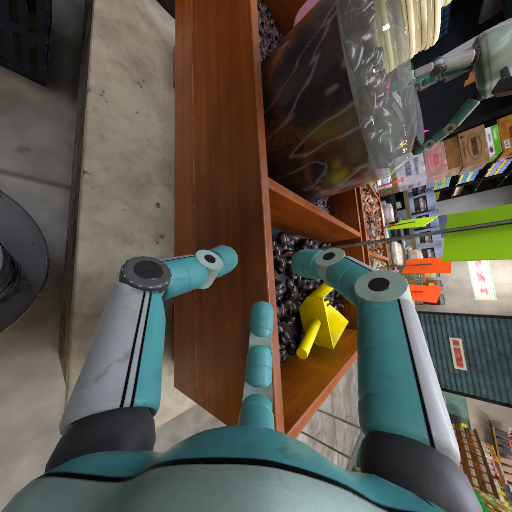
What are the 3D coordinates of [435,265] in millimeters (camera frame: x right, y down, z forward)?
(482, 26, 502)

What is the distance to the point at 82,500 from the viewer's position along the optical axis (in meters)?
0.027

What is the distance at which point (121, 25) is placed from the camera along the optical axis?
394 mm

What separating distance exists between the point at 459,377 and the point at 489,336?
117.0cm

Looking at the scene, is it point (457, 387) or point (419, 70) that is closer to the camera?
point (419, 70)

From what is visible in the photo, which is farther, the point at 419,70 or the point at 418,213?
the point at 418,213

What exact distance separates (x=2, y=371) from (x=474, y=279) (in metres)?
6.995

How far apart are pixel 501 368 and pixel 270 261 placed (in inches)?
271.27

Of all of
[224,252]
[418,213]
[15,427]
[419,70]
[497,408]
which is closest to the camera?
[224,252]

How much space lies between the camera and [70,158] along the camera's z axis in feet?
2.786

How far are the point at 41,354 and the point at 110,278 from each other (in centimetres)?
76.7

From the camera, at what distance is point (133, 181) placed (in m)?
0.374

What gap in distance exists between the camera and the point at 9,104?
735mm

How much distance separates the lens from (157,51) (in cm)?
44.9

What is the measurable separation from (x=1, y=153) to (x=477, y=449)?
636.0 centimetres

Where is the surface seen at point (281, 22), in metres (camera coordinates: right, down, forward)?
(0.064, -0.587, 0.470)

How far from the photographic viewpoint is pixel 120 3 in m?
0.398

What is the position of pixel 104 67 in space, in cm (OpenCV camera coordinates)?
(-29.3, -36.4, 36.1)

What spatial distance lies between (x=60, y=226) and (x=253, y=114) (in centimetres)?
101.4

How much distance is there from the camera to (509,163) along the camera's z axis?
3.209m

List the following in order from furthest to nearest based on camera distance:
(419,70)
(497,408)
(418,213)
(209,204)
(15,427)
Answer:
1. (497,408)
2. (418,213)
3. (15,427)
4. (419,70)
5. (209,204)

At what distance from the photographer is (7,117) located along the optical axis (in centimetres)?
72.7

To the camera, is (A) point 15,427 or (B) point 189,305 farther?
(A) point 15,427
